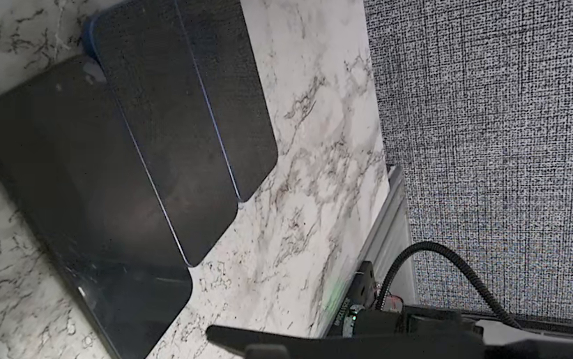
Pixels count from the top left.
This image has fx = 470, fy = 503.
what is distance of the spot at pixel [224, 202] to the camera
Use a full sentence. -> The z-distance from the camera to the spot at pixel [224, 202] is 332 mm.
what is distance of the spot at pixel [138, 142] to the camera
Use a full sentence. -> The z-distance from the camera to the spot at pixel [138, 142] is 261 mm.
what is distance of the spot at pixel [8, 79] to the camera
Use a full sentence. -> The z-distance from the camera to the spot at pixel [8, 79] is 205 mm.
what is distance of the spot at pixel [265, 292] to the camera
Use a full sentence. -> The z-distance from the camera to the spot at pixel [265, 292] is 388 mm.
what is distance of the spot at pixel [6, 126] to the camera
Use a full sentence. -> The z-distance from the camera to the spot at pixel [6, 126] is 192 mm.
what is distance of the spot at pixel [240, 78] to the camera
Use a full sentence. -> The z-distance from the camera to the spot at pixel [240, 78] is 353 mm.
